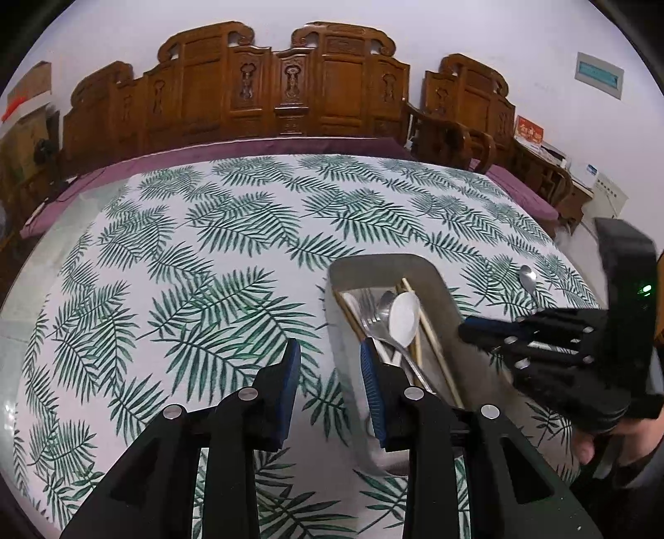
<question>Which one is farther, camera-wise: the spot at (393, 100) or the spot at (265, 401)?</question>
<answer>The spot at (393, 100)</answer>
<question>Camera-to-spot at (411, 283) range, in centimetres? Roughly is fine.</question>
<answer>Around 30 cm</answer>
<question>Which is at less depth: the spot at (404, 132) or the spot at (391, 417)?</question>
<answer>The spot at (391, 417)</answer>
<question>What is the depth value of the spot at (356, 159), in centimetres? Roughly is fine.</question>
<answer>Around 61 cm</answer>
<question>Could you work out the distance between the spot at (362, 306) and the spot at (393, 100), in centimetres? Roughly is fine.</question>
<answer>Around 127 cm</answer>
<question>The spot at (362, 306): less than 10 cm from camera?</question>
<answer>No</answer>
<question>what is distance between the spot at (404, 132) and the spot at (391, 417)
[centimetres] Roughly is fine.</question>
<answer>Around 137 cm</answer>
